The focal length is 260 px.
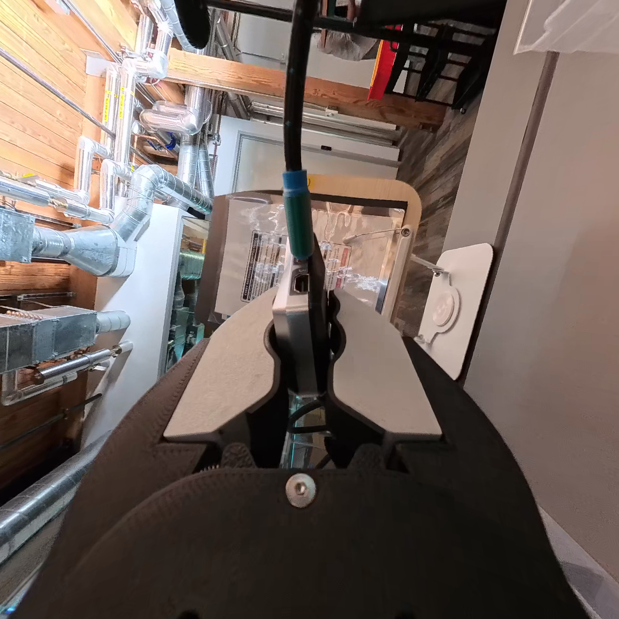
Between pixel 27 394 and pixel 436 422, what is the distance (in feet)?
9.768

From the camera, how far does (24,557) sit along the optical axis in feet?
7.308

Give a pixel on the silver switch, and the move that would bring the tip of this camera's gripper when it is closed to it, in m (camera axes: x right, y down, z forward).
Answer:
(294, 321), offset (-0.004, 0.013, -0.058)

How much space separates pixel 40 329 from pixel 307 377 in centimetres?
252.4

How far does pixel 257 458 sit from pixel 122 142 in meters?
3.193

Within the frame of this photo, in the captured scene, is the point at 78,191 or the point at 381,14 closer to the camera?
the point at 381,14

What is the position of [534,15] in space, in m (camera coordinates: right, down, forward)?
(0.216, -0.282, 0.249)

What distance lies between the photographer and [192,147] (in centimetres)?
313.5

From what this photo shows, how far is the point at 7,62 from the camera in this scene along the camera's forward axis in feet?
6.245

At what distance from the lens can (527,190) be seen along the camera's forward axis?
341 millimetres

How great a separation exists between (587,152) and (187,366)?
0.420m

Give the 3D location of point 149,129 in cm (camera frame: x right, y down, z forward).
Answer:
(-177.5, -199.3, 287.5)

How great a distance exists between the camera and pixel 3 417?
233.6 cm

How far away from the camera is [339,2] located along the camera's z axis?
2.288 m

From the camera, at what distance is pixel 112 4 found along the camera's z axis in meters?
2.021

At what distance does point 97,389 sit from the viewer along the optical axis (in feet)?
9.336

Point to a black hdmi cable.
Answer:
(294, 117)

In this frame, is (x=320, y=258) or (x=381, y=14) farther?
(x=381, y=14)

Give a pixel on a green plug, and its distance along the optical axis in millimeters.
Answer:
[298, 231], 100 millimeters

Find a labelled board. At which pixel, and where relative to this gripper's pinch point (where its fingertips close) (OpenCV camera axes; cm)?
(266,268), offset (-7.4, -6.3, 31.0)

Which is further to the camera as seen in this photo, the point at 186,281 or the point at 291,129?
the point at 186,281
